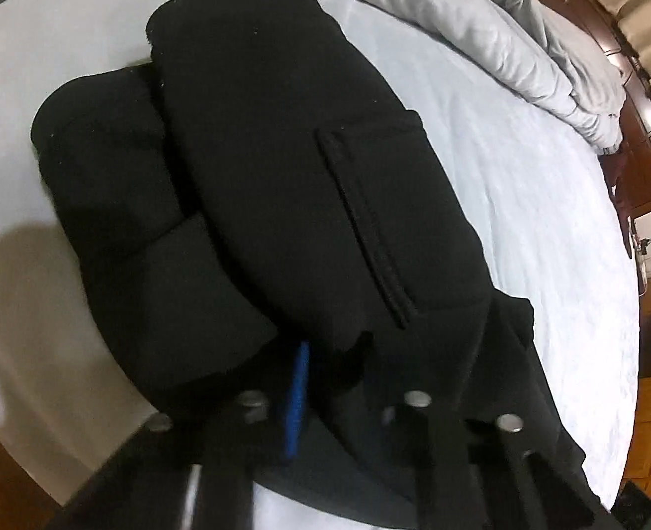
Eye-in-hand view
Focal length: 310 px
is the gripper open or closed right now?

it looks open, with a gap between its two dark jaws.

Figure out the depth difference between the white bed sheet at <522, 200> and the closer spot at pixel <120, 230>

About 229 mm

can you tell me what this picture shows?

a black piece of clothing lies loosely folded on a bed with a white sheet, with a dark gripper with silver screws at the bottom edge.

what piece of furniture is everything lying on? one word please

bed

